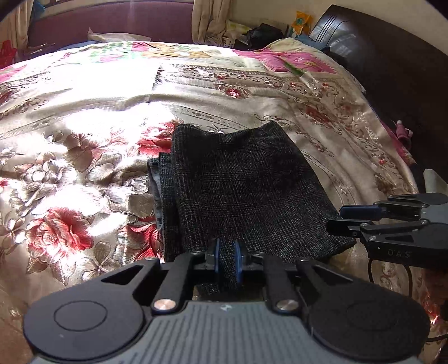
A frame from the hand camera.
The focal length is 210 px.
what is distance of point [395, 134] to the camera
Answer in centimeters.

56.1

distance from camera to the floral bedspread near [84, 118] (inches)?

11.2

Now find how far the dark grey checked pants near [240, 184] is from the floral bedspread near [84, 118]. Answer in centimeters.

29.6

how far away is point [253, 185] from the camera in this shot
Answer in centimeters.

23.6

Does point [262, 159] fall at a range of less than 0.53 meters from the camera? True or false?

true

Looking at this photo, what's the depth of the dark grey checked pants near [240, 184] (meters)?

0.230

